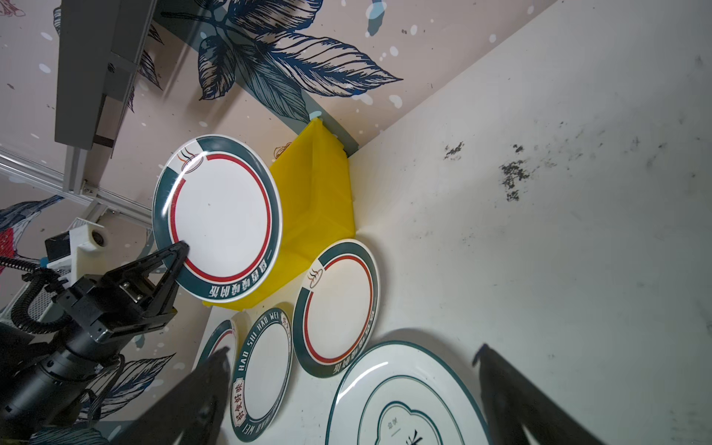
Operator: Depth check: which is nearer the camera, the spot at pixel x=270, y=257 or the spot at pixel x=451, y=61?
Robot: I'd say the spot at pixel x=270, y=257.
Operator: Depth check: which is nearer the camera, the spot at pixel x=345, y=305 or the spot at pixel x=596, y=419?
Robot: I'd say the spot at pixel x=596, y=419.
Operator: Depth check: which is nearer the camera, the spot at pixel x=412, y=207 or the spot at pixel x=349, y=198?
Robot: I'd say the spot at pixel x=412, y=207.
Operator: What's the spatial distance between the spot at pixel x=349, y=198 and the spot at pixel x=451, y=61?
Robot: About 268 mm.
